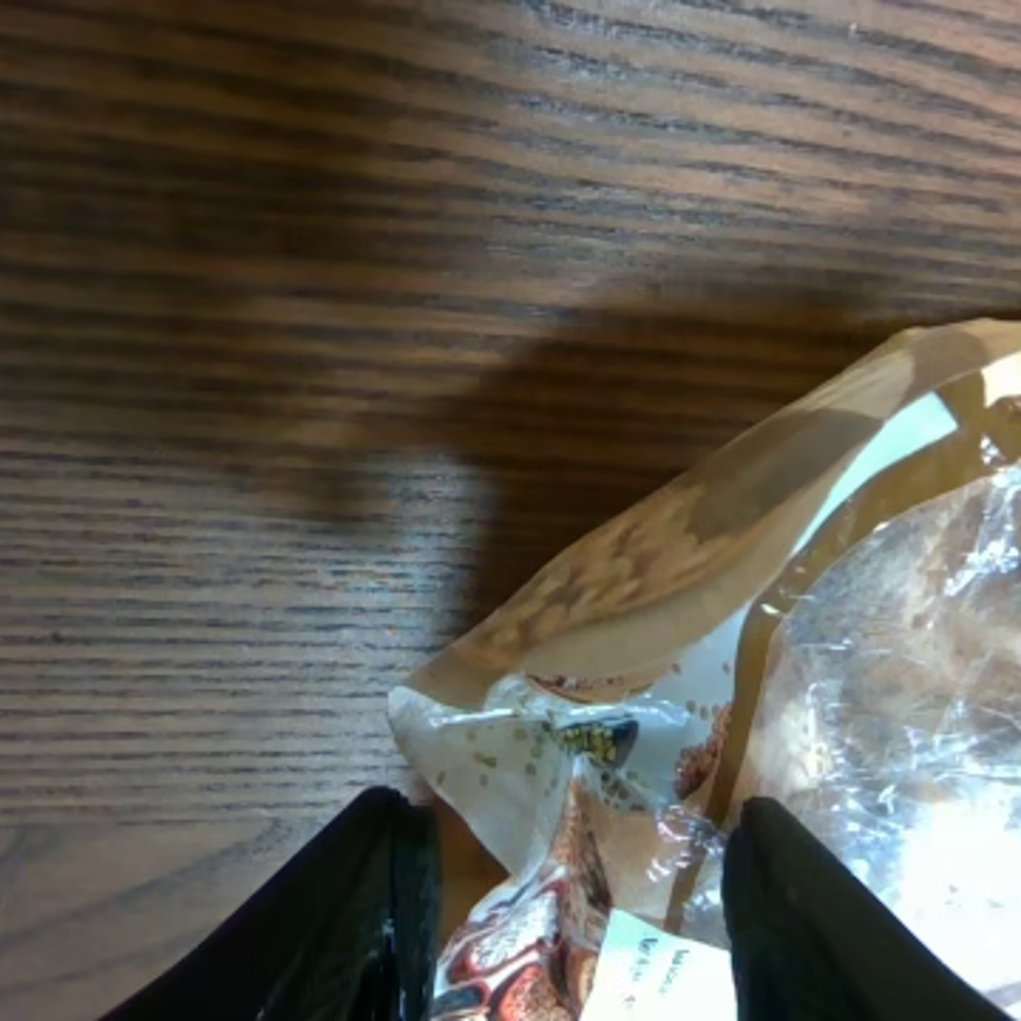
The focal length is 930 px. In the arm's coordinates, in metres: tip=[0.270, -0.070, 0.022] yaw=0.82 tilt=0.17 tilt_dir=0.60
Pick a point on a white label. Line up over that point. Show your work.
White label: pixel (653, 977)
Where the gripper would land: (564, 839)
Error right in the picture ≈ 0.008 m
Error up in the picture ≈ -0.012 m
Picture right, in the arm's axes = (cos(yaw), sin(yaw)) = (cos(0.82), sin(0.82)) = (0.682, 0.731)
Picture up, in the arm's axes = (-sin(yaw), cos(yaw)) = (-0.731, 0.682)
Move = error right · picture right + error up · picture up = 0.008 · (0.682, 0.731) + (-0.012) · (-0.731, 0.682) = (0.014, -0.002) m
Target = tip + move = (0.270, -0.070) + (0.014, -0.002) = (0.284, -0.072) m
Distance to move = √(0.014² + (-0.002)²) = 0.014 m
Lined up to begin with (within 0.02 m)? 0.014 < 0.02, so yes
